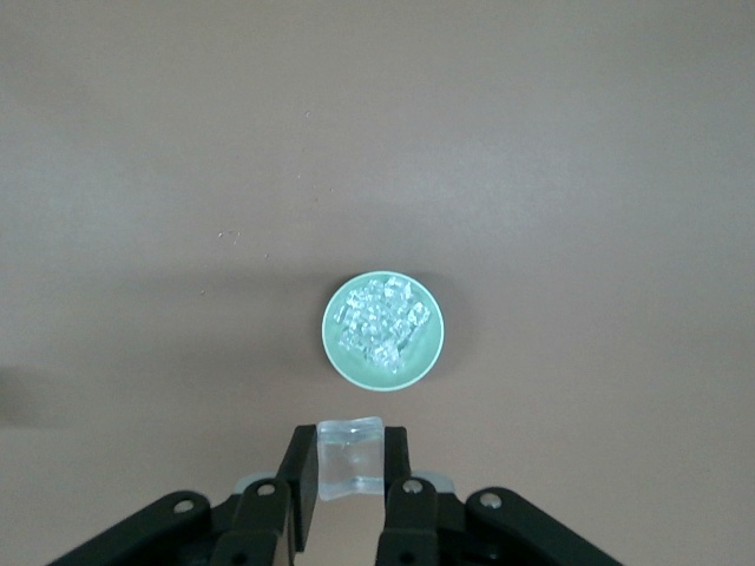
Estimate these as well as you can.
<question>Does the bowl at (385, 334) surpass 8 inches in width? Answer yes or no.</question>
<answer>No</answer>
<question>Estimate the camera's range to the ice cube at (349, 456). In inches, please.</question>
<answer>6.0 inches.</answer>
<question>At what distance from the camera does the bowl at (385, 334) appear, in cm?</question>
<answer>The depth is 53.3 centimeters.</answer>
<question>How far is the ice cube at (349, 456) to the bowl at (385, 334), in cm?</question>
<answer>Roughly 38.1 centimeters in a straight line.</answer>
